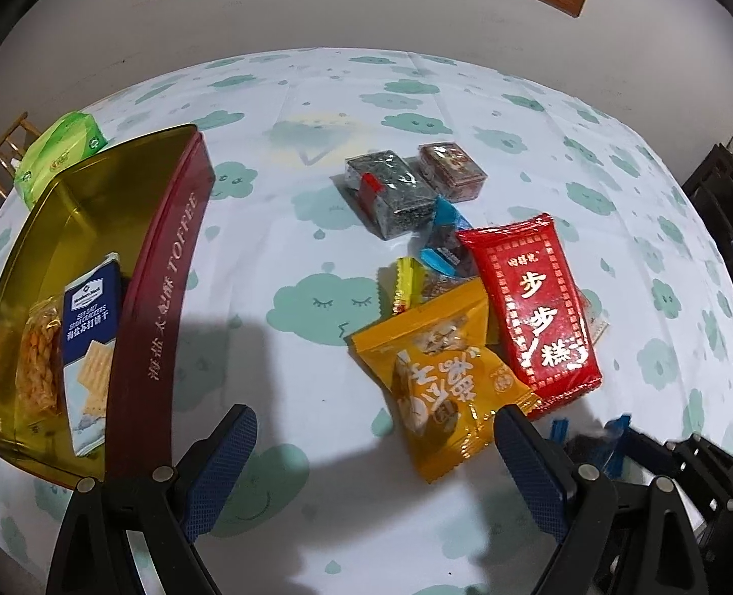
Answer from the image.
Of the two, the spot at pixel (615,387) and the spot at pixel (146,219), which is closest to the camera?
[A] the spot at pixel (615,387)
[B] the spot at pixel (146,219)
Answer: [A] the spot at pixel (615,387)
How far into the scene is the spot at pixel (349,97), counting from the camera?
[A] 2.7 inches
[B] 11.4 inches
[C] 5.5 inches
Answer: [B] 11.4 inches
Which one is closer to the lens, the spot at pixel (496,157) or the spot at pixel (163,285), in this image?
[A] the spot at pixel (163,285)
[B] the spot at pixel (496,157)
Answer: [A] the spot at pixel (163,285)
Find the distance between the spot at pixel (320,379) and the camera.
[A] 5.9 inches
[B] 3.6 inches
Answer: [A] 5.9 inches
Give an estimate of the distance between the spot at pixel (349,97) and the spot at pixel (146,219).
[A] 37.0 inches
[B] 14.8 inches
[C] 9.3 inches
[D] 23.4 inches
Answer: [C] 9.3 inches
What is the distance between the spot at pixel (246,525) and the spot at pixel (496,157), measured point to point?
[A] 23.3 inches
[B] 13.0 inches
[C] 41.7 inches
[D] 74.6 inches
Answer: [B] 13.0 inches
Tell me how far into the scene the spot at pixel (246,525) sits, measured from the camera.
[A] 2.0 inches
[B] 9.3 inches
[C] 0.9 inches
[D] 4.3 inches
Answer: [D] 4.3 inches
